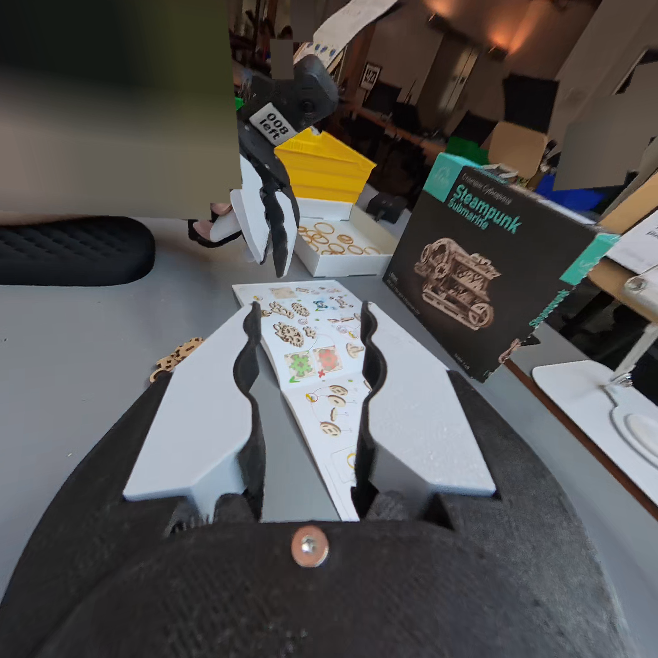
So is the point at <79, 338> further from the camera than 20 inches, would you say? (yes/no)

No.

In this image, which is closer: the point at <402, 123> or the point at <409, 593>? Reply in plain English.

Pretty sure it's the point at <409, 593>.

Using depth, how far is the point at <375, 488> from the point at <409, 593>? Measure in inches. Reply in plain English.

The distance is about 7.4 inches.

